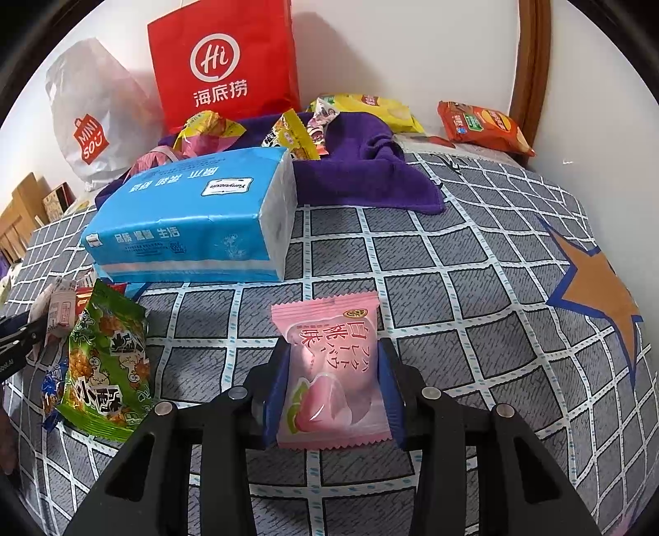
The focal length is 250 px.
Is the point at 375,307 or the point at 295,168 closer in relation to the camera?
the point at 375,307

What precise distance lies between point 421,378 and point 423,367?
0.109ft

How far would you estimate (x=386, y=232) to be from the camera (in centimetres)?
17.8

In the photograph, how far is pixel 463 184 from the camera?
227 millimetres

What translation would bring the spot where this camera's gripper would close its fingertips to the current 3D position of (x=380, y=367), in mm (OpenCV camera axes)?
(18, -1, -30)

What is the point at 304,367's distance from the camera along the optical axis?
0.102 m

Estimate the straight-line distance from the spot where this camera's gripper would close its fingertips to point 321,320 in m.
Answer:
0.024

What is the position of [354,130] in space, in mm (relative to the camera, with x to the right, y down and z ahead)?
(26, -197, 291)

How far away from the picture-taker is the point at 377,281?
14.8cm

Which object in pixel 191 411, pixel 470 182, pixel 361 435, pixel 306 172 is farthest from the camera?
pixel 470 182

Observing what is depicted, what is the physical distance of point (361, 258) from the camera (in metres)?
0.162

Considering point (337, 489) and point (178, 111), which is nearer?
point (337, 489)

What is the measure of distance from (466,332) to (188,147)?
326 mm

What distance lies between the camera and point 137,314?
0.107 meters

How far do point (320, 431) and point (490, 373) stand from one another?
8.9 centimetres

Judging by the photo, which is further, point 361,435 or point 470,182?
point 470,182

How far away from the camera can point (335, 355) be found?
0.104 m

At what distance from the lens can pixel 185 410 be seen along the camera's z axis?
0.214 ft

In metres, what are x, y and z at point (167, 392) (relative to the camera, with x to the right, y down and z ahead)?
(-0.086, 0.058, 0.101)

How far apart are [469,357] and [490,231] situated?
116mm

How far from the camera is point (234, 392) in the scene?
7.4 centimetres

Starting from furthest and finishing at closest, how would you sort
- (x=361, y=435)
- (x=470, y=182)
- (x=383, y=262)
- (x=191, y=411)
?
1. (x=470, y=182)
2. (x=383, y=262)
3. (x=361, y=435)
4. (x=191, y=411)

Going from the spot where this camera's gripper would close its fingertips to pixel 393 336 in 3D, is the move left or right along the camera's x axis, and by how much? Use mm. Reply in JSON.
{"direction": "right", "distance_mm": 29}

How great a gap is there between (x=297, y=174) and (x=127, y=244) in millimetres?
132

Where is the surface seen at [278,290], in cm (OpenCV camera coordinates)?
(-3.2, 0.6, 14.4)

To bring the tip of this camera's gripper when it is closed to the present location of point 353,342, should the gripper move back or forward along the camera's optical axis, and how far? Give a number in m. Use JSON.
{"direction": "back", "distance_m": 0.022}

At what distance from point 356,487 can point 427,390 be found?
50 mm
